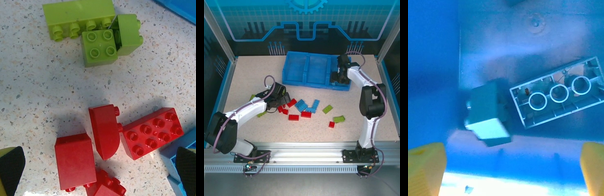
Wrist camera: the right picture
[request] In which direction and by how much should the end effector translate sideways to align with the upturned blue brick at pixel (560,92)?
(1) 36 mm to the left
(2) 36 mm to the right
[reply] (2) 36 mm to the right
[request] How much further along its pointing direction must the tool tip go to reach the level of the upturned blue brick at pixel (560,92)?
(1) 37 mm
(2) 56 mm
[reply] (2) 56 mm
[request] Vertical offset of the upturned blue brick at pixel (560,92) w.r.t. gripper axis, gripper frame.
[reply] 1 mm up
